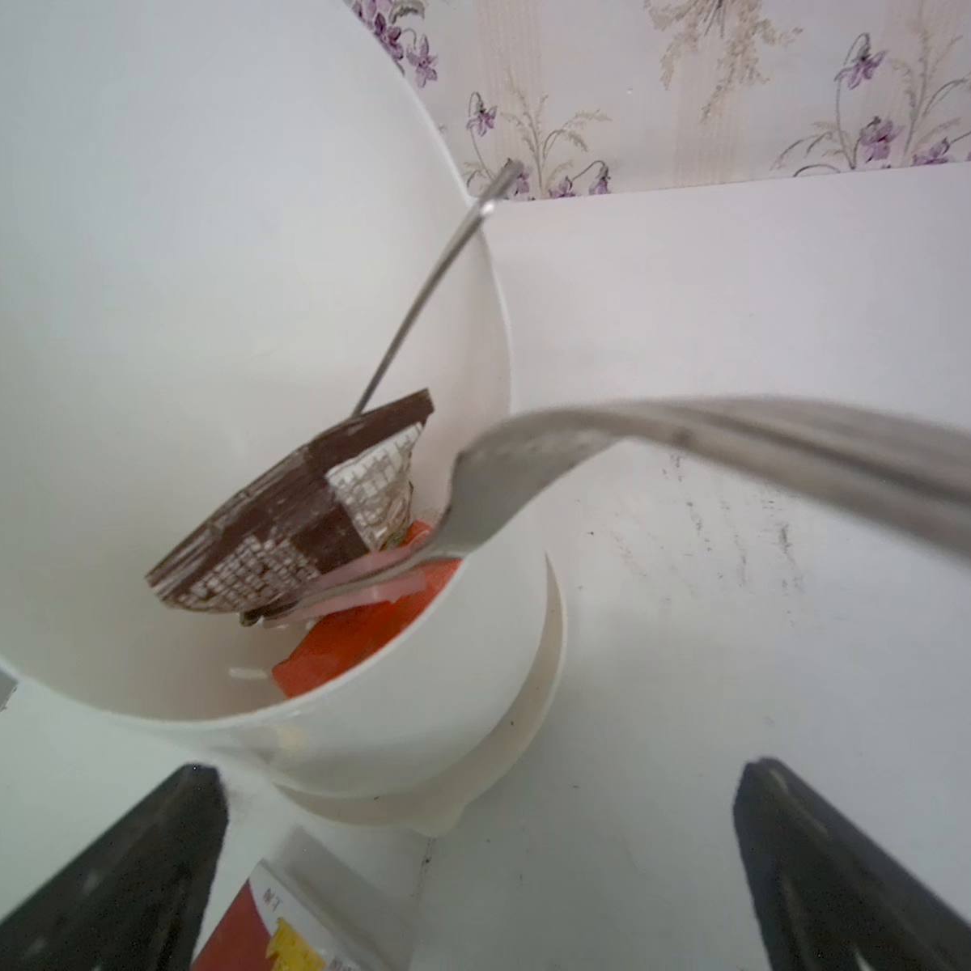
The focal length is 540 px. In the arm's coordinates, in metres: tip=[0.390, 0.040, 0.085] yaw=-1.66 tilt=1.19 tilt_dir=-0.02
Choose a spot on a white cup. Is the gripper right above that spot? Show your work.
White cup: at (92, 337)
Where the gripper would land: (535, 858)
Offset right in the image: about -0.089 m
Offset up in the image: about 0.088 m
Image right, in the arm's axes = (cos(yaw), sin(yaw)) = (cos(-1.66), sin(-1.66)) = (-0.089, -0.996)
Image up, in the arm's axes = (-sin(yaw), cos(yaw)) = (0.996, -0.089)
Move = offset right * image right + offset up * image up = -0.089 * (-0.089, -0.996) + 0.088 * (0.996, -0.089) = (0.096, 0.081) m
Goal = tip + move = (0.390, 0.040) + (0.096, 0.081) = (0.486, 0.121) m
Length of the move = sqrt(0.096^2 + 0.081^2) = 0.126 m
Lined up (within 0.02 m)? 0.126 >= 0.02, so no
